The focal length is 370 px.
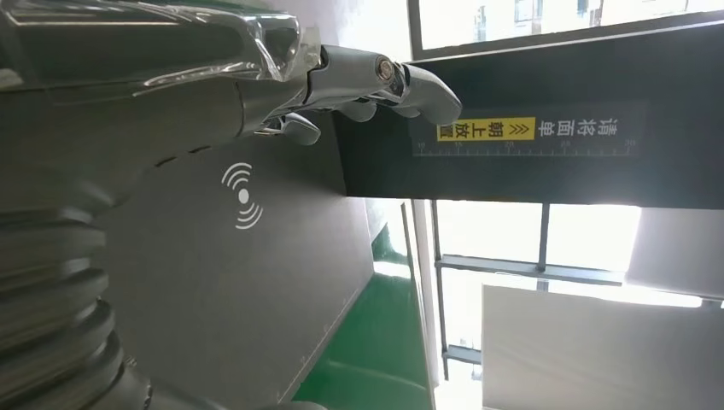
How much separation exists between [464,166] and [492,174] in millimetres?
27

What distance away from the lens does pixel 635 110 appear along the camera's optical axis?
0.976 feet

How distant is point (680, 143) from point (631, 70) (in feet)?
0.237

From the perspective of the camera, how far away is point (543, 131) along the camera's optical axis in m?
0.328

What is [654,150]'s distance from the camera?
30.4cm

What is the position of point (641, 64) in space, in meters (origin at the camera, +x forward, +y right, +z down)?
(0.285, 0.218, -0.108)

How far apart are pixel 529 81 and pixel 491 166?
0.273ft

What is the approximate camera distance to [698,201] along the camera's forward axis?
30.8 cm

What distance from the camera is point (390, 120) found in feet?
1.238

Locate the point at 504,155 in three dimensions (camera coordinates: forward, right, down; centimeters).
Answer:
(34.8, 13.4, -4.5)

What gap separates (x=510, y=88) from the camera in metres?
0.324

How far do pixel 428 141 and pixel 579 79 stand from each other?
0.453 ft

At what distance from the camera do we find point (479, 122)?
1.130 feet

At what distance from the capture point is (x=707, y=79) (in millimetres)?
274
